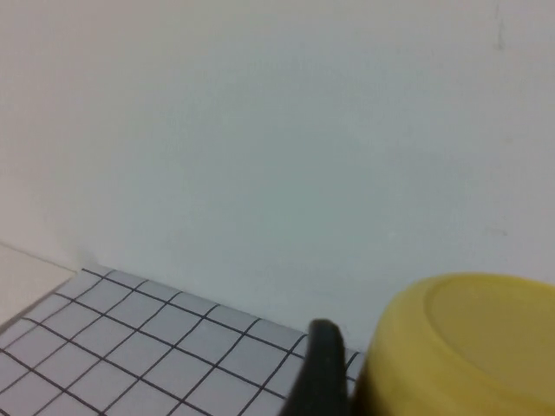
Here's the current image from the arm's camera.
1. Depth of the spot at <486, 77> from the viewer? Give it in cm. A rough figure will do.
around 23 cm
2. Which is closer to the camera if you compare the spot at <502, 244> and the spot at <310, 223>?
the spot at <502, 244>
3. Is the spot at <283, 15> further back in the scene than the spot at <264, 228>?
no
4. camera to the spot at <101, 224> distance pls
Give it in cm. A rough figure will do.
around 49 cm
